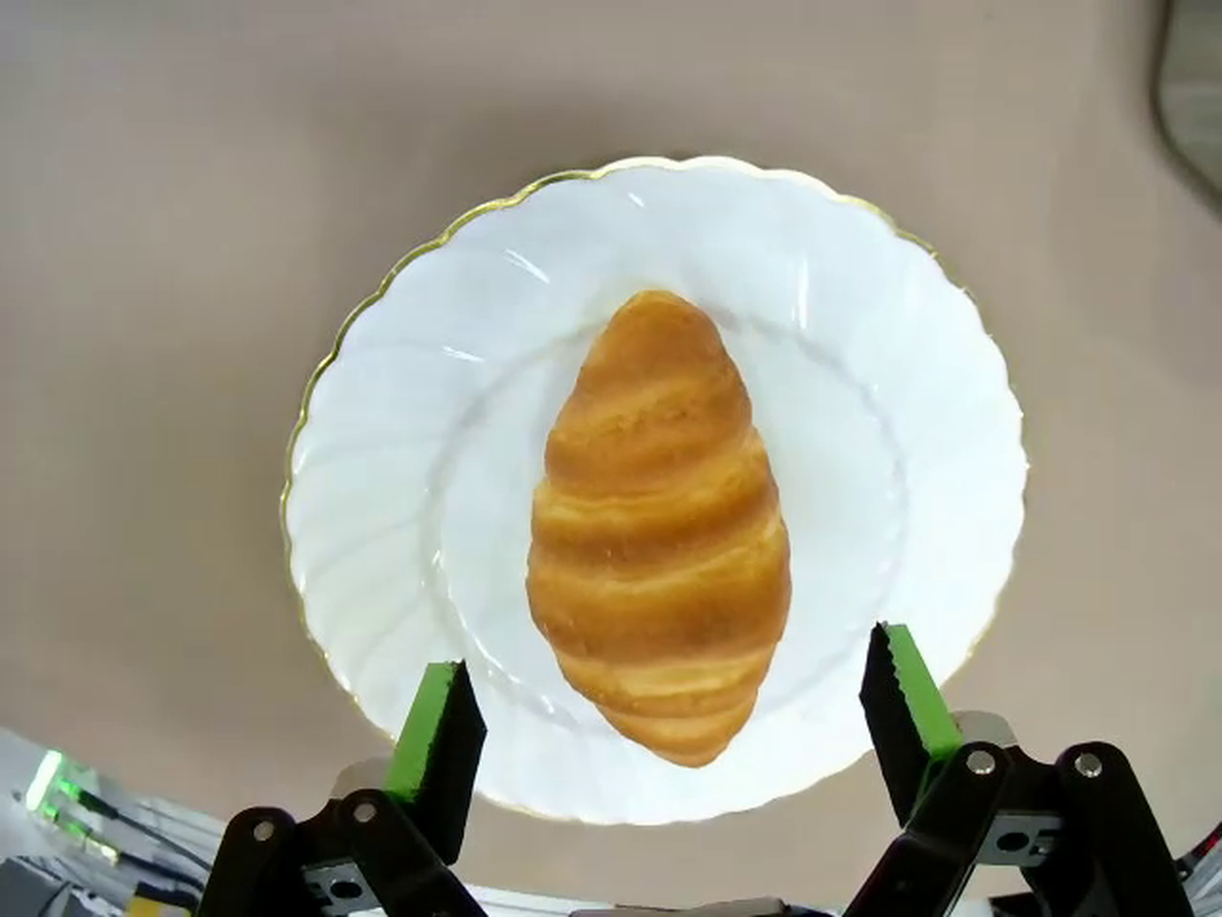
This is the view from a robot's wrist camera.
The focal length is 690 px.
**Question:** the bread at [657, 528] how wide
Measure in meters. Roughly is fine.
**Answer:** 0.06 meters

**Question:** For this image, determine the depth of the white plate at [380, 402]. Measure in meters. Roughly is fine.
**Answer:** 0.17 meters

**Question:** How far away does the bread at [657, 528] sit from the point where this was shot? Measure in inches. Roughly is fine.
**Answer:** 6 inches

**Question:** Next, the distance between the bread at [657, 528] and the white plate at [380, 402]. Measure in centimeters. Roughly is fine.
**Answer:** 8 centimeters

